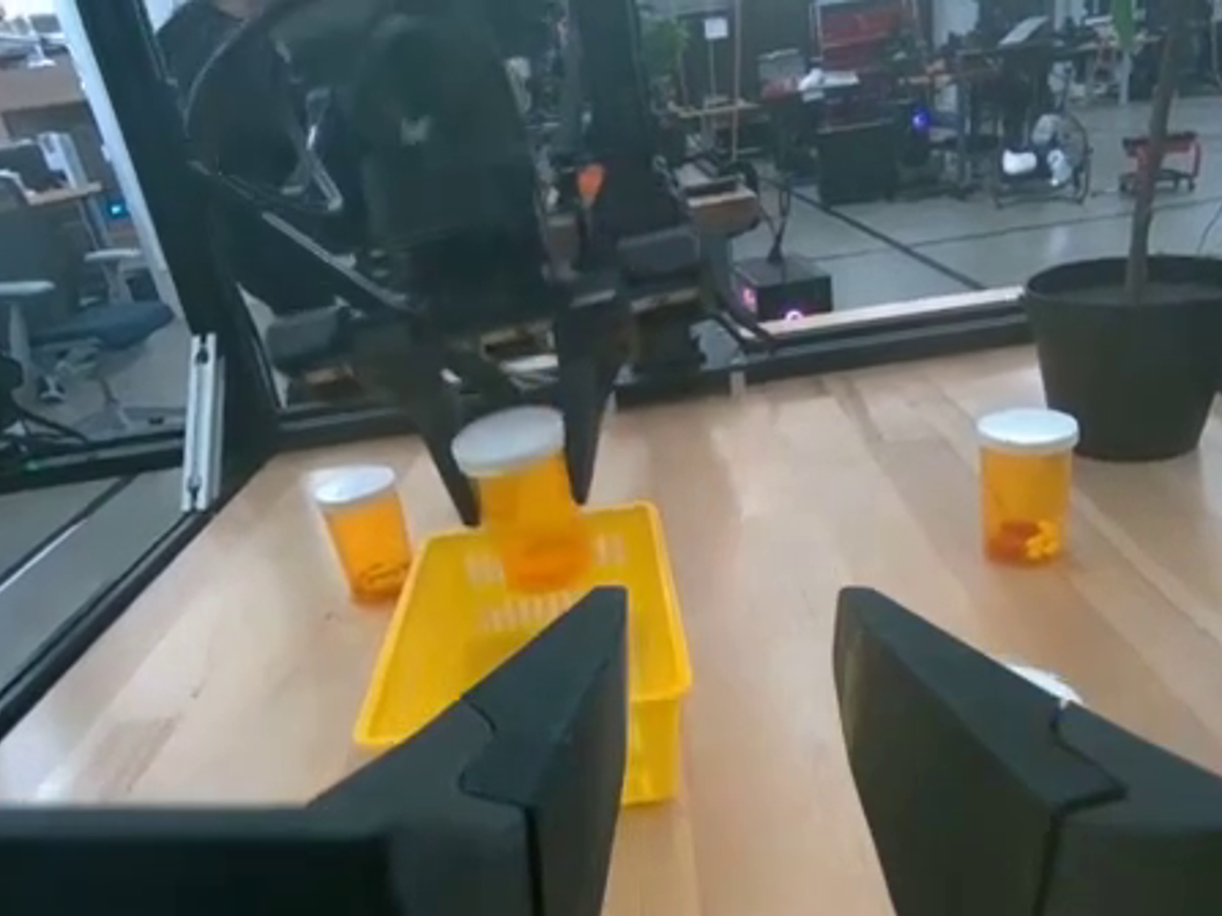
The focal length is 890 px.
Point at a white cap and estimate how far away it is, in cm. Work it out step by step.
Location: (1023, 433)
Opposite edges: (980, 432), (1078, 432)
Span in the image = 1078 − 980 = 98 px
True span ≈ 4.4 cm
Distance = focal length × true span / span in the image = 890 × 4.4 / 98 = 40.0 cm
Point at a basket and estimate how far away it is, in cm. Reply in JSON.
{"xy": [466, 624], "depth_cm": 40.2}
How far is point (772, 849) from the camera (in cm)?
29.6
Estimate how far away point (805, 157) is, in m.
4.15
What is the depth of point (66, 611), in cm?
58.2
